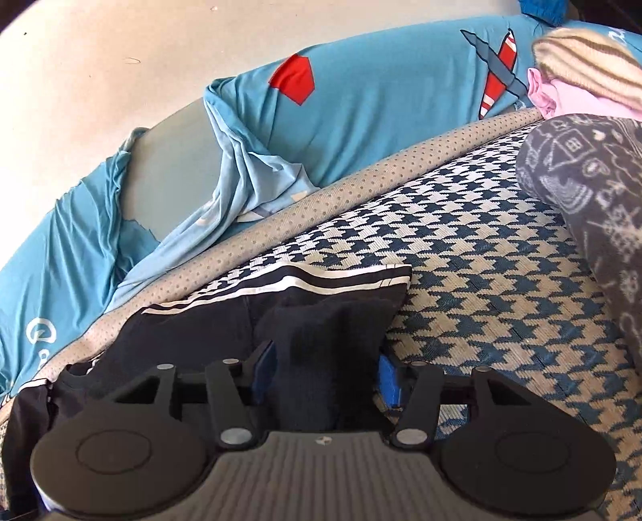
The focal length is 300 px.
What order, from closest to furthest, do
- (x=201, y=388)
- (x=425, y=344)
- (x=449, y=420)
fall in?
(x=201, y=388) < (x=449, y=420) < (x=425, y=344)

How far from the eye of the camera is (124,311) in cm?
28.0

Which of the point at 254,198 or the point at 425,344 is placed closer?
the point at 425,344

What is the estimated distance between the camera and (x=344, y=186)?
29.1 cm

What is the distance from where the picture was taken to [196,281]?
279mm

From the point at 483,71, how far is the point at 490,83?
0.020m

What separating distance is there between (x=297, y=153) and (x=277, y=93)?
0.071 meters

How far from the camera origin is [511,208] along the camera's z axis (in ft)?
0.675

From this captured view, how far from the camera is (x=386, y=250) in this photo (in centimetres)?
22.5

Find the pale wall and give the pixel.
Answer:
[100,60]

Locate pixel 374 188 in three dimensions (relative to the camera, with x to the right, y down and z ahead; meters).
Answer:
(0.052, -0.090, 0.289)

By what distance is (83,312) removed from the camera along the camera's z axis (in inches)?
11.48

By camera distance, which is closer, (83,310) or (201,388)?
(201,388)

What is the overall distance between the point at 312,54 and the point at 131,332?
34.6 centimetres

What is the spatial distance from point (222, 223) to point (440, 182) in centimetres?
21.8

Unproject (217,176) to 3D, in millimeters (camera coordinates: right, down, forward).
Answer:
(-109, -105, 285)

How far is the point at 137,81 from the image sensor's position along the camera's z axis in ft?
0.886

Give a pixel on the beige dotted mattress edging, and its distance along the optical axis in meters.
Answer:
(361,180), 0.292 meters

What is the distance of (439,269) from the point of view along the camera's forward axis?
7.63 inches
